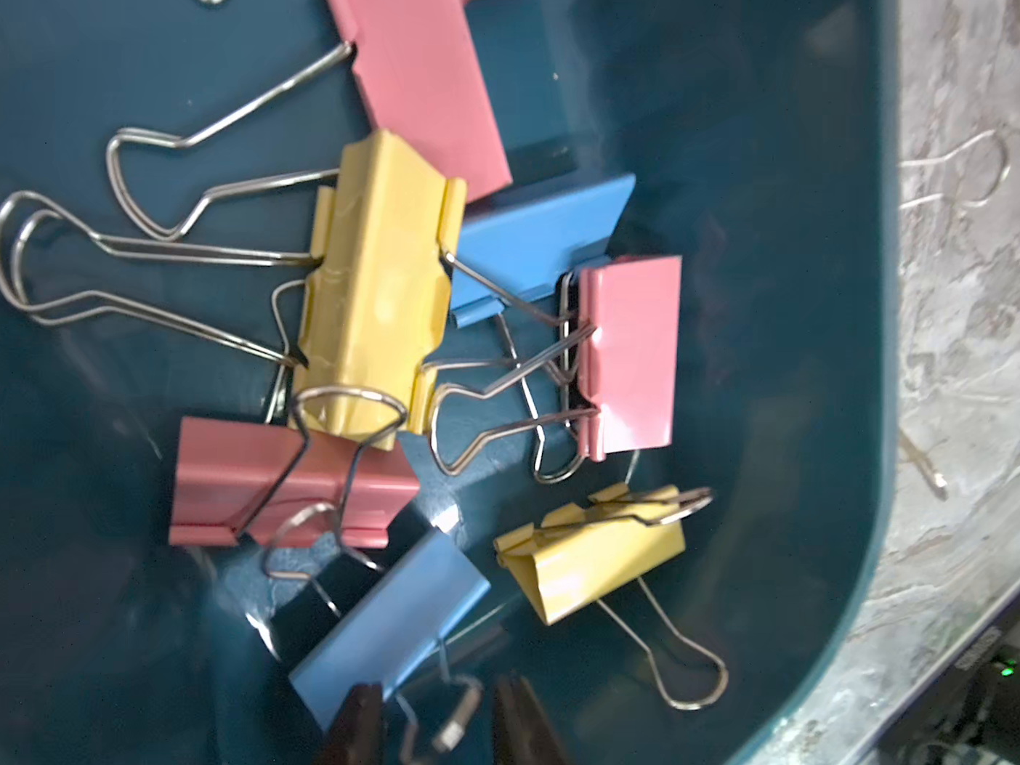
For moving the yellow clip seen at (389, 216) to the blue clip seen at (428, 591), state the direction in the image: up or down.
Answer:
down
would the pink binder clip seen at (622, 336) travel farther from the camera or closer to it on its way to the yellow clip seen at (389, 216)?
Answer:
closer
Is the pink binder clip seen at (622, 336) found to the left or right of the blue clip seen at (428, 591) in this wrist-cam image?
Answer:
right
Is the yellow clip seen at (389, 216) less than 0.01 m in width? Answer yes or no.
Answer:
No
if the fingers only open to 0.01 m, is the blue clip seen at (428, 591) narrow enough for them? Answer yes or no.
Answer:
No
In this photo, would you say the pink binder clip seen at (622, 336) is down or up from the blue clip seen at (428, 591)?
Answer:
up
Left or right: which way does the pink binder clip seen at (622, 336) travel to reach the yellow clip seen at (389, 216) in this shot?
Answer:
left
